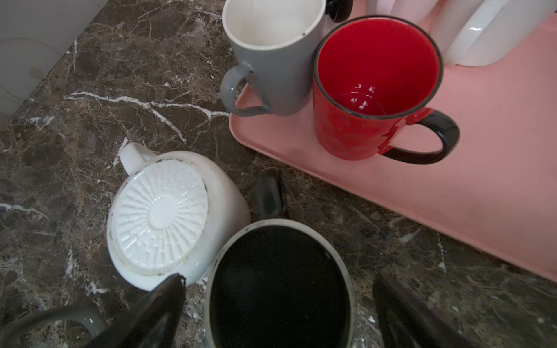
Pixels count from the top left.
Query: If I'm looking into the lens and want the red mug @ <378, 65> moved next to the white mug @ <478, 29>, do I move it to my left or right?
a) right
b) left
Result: b
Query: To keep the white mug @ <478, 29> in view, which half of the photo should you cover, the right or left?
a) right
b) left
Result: b
